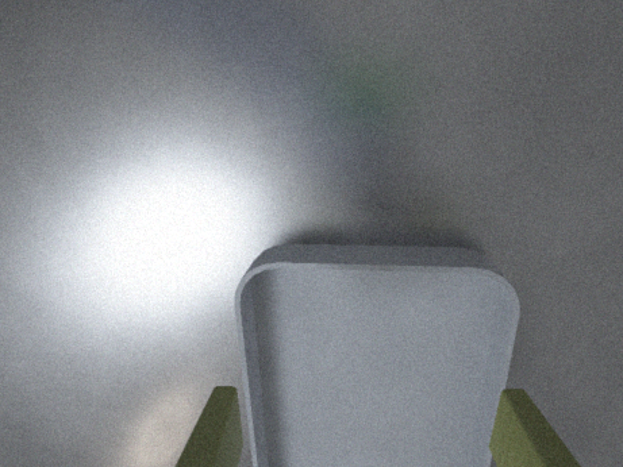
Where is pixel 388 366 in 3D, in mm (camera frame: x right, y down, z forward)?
(34, 57, 157)

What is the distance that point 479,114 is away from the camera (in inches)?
4.77

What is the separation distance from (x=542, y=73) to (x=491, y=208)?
0.046 meters

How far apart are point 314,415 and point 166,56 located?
0.526 feet

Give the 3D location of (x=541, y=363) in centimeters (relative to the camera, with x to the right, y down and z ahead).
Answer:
(9.7, 5.5, 15.0)

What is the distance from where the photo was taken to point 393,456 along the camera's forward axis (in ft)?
0.572

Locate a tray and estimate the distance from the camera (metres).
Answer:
(373, 361), 0.157 metres

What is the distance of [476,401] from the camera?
0.516 ft

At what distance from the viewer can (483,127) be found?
0.122m

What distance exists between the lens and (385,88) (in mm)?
123

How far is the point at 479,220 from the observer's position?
133mm

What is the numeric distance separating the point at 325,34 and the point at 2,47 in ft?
0.377

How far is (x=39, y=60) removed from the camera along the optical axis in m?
0.135

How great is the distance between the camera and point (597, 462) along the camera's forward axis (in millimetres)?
164
